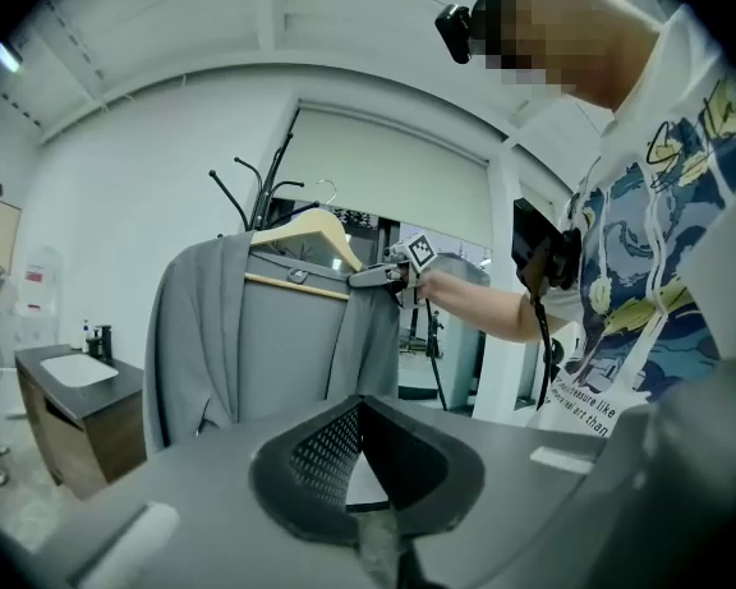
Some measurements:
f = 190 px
Find the depth of the garment at pixel (272, 350). Use centimeters.
Answer:
Looks like 29.9 cm.
need distance point (339, 185) to the garment at pixel (272, 350)
Use centimeters.
Answer:
Around 101.1 cm.
Depth of point (276, 318) from the viewer, in centimeters?
Answer:
About 30.8 cm.
I need to know which is nearer the camera, point (461, 362) or point (339, 185).
Answer:
Point (339, 185) is the nearer one.
Estimate how far from the lens point (376, 240) is. Use centimeters.
Answer:
Approximately 117.3 cm.
How far are point (376, 240) and point (276, 318) from each other, in centimeters?
Answer:
The distance is about 96.4 cm.
